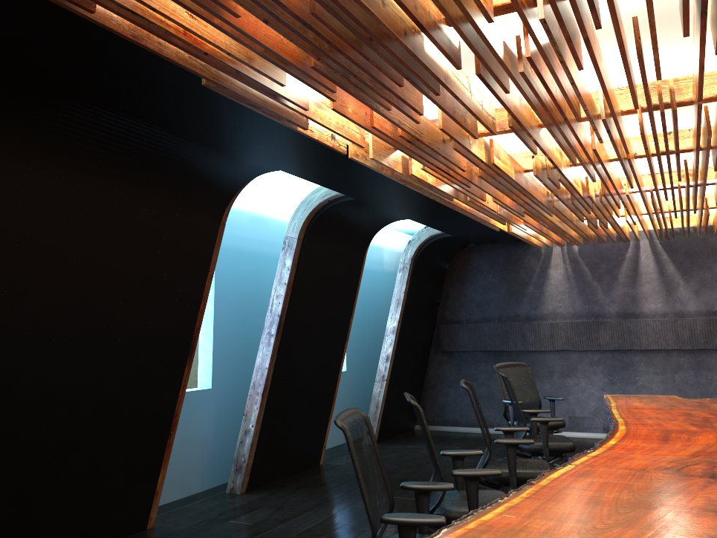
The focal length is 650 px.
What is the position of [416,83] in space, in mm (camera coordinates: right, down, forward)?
(310, -982, 3375)

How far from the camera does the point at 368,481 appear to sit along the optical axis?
3.51 meters

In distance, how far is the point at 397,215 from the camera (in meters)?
8.04

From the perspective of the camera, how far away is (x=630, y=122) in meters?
6.23

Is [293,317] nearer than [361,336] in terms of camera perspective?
Yes

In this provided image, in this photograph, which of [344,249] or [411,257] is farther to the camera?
[411,257]

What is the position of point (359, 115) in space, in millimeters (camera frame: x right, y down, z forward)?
(5, -965, 4031)

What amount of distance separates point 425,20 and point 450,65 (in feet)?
2.59

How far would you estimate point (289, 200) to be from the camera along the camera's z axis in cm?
929

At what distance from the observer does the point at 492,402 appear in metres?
11.1

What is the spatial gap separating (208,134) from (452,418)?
8.03 meters

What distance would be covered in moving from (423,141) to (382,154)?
618mm

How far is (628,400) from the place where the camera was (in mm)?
7740

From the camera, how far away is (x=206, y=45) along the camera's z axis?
291 cm

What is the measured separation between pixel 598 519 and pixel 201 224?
12.8 ft

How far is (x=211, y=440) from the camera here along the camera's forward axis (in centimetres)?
757

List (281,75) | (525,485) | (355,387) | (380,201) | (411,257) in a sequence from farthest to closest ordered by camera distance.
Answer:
(355,387) → (411,257) → (380,201) → (525,485) → (281,75)

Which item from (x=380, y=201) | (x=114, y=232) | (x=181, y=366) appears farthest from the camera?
(x=380, y=201)

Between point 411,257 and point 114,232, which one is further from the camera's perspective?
point 411,257

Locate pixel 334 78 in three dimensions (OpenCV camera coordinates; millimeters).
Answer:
(-124, -988, 3296)

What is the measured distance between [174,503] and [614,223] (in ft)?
20.5

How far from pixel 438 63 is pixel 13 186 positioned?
9.10ft

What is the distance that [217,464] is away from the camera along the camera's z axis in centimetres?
765
